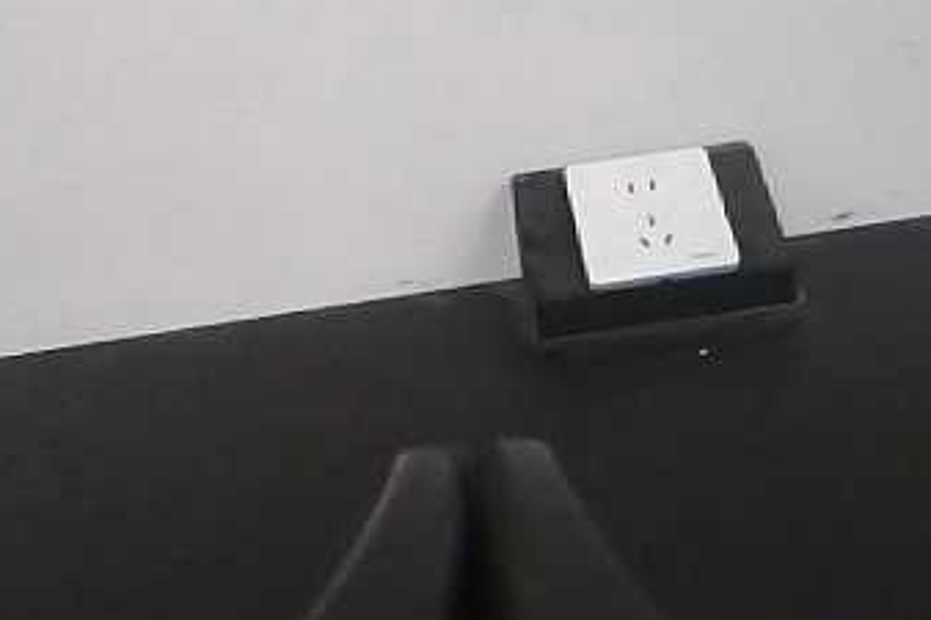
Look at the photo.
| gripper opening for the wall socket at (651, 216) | 9 cm |
